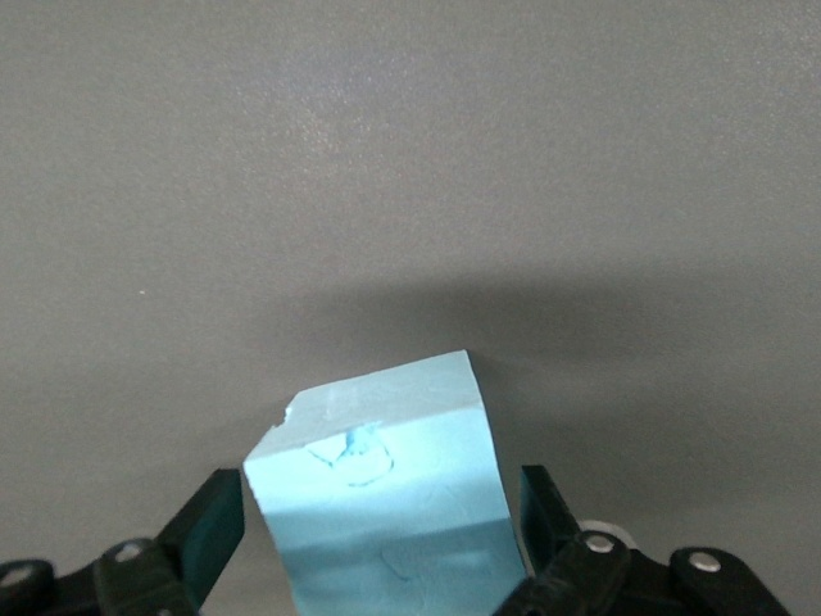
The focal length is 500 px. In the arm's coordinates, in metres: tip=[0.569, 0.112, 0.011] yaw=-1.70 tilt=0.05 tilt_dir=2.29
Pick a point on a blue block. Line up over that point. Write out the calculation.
Blue block: pixel (385, 513)
Going straight down, the gripper lands at: (383, 501)
Offset right in the image ≈ 0.006 m
Offset up in the image ≈ 0.019 m (measured in the arm's xy plane; from this camera angle, the point appears below the landing spot)
Image right, in the arm's axes = (cos(yaw), sin(yaw)) = (cos(-1.70), sin(-1.70)) = (-0.129, -0.992)
Image up, in the arm's axes = (-sin(yaw), cos(yaw)) = (0.992, -0.129)
Move = offset right × image right + offset up × image up = 0.006 × (-0.129, -0.992) + 0.019 × (0.992, -0.129) = (0.018, -0.008) m
New position = tip + move = (0.569, 0.112) + (0.018, -0.008) = (0.587, 0.104) m
Distance to move = √(0.018² + (-0.008)²) = 0.01970 m
Already lined up (within 0.02 m)? 0.01970 < 0.02, so yes
